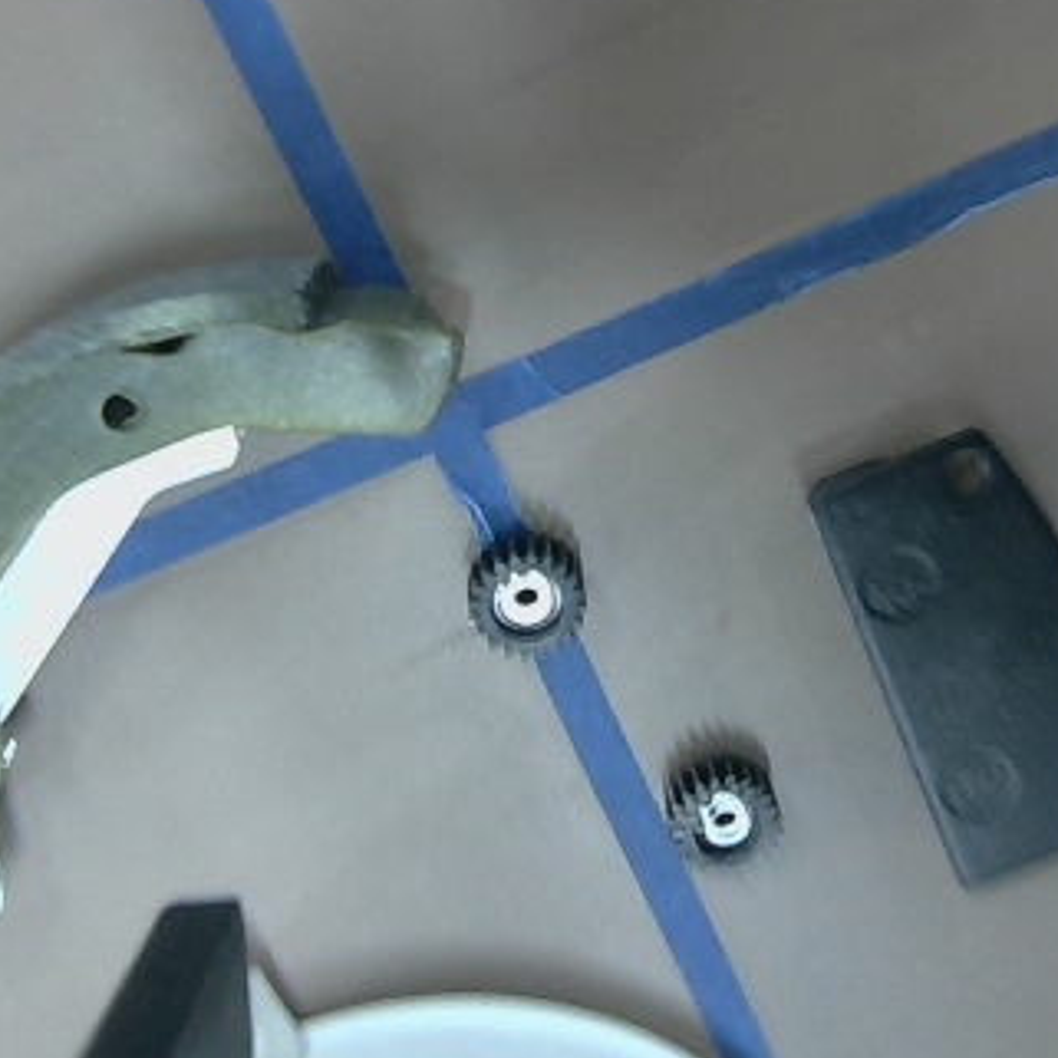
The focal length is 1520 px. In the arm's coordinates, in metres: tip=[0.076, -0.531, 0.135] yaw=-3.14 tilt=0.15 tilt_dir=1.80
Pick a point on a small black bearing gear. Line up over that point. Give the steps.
Small black bearing gear: pixel (525, 585)
Spot straight below the gripper: (622, 497)
Gap right in the image: about -0.019 m
Gap up in the image: about -0.014 m
Image right, in the arm's axes = (cos(yaw), sin(yaw)) = (cos(-3.14), sin(-3.14)) = (-1.000, -0.002)
Image up, in the arm's axes = (-sin(yaw), cos(yaw)) = (0.002, -1.000)
Move = gap right * image right + gap up * image up = -0.019 * (-1.000, -0.002) + (-0.014) * (0.002, -1.000) = (0.019, 0.014) m
Goal = tip + move = (0.076, -0.531) + (0.019, 0.014) = (0.095, -0.517) m
Distance to move = sqrt(0.019^2 + 0.014^2) = 0.024 m
Lined up already (within 0.02 m)? 0.024 >= 0.02, so no
